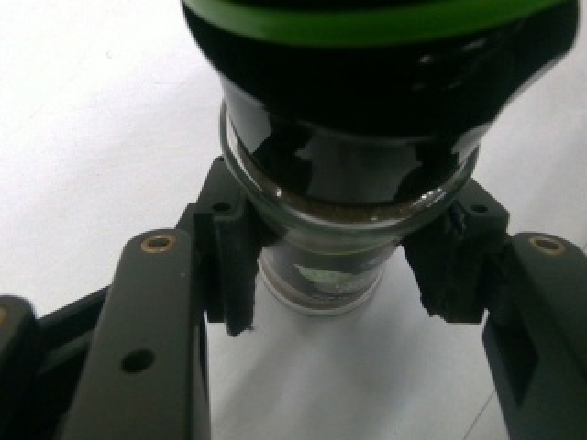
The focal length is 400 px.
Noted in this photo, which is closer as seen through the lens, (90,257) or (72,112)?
(90,257)

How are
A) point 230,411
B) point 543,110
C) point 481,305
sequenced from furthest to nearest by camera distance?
point 543,110
point 230,411
point 481,305

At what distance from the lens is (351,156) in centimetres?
4.0

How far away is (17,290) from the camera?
132 millimetres

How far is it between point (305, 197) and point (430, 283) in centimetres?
3.3

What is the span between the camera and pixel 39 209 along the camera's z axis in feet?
0.470

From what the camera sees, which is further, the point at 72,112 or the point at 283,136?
the point at 72,112

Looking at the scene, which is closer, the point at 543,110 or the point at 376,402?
the point at 376,402

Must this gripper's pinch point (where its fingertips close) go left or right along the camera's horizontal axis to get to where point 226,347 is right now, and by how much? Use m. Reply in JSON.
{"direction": "left", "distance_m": 0.029}

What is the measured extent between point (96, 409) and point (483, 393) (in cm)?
12.0

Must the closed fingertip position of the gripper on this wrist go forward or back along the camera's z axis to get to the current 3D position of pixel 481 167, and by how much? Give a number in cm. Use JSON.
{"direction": "forward", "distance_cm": 4.2}

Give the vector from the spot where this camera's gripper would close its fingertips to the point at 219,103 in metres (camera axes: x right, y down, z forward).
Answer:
(-0.038, -0.043, 0.055)

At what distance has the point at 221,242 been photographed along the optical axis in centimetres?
5.9

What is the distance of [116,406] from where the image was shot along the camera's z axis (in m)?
0.032

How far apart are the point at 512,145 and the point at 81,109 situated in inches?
6.75

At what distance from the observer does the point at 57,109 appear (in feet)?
0.527

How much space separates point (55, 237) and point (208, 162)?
2.30 inches

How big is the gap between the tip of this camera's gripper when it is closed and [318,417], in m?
0.063

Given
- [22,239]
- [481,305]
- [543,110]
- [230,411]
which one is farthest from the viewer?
[543,110]

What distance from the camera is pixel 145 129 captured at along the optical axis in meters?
0.157

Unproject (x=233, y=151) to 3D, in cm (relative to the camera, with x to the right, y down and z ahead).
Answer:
(-0.8, -1.0, 5.5)

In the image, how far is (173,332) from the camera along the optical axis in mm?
39

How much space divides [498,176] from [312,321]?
8.9 cm

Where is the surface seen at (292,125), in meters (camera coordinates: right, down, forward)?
(0.000, -0.009, 0.038)

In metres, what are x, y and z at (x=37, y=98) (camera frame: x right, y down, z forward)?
(-0.103, -0.049, 0.163)

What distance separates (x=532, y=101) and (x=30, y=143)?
0.201 metres

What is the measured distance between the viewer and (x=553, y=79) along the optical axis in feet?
0.544
